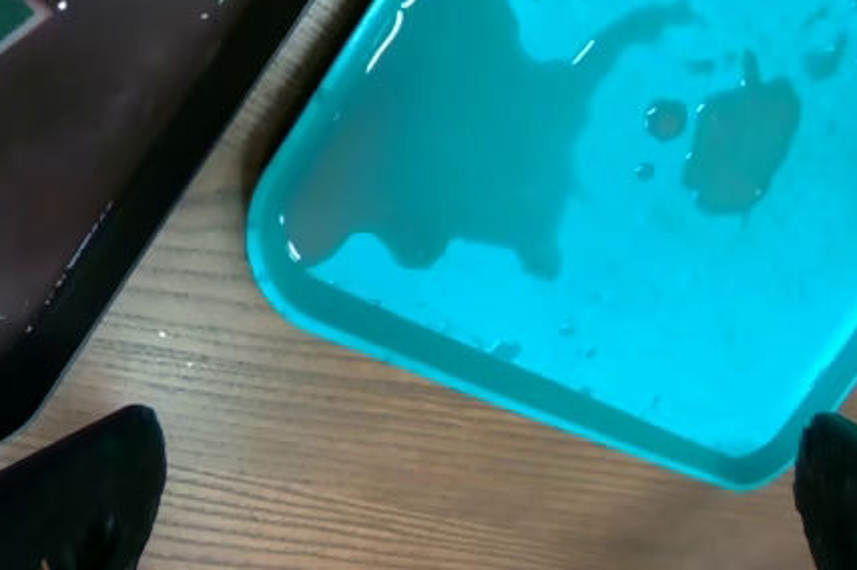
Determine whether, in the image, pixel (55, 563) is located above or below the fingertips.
below
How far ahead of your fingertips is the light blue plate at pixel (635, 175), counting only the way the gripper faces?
20.5cm
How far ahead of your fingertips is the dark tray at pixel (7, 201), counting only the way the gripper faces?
10.4cm
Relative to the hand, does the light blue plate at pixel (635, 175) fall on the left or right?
right
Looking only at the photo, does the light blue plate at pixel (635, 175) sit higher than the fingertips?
yes
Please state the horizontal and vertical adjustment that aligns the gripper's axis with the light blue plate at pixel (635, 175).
7.2cm right and 4.5cm down
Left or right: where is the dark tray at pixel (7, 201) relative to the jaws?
left
